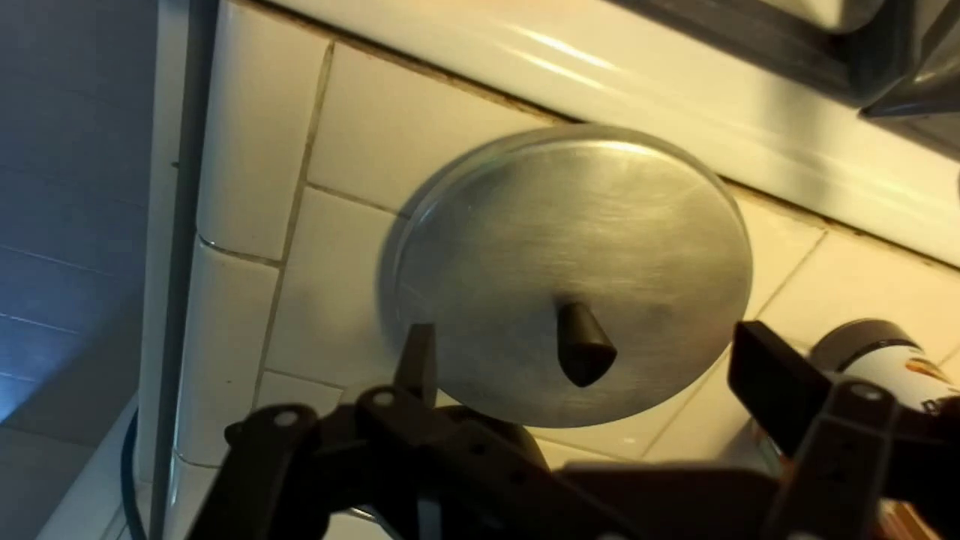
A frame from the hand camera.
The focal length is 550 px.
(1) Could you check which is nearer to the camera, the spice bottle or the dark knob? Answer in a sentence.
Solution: The dark knob is closer.
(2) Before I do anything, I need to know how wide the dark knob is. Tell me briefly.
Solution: About 1.9 centimetres.
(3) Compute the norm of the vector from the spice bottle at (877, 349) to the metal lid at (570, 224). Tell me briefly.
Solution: Around 16.7 centimetres.
